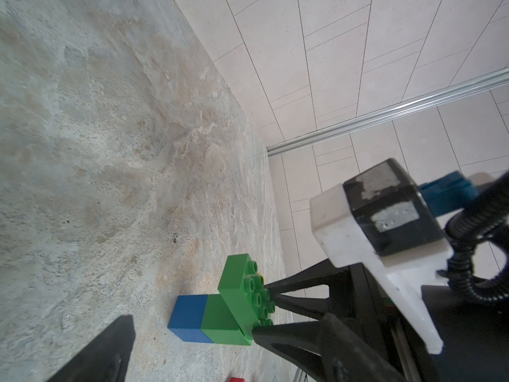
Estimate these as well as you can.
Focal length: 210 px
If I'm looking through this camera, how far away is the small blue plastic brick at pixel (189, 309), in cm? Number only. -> 20.5
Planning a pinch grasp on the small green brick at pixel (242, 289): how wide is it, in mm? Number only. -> 33
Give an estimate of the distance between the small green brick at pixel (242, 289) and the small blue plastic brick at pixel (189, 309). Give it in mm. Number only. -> 81
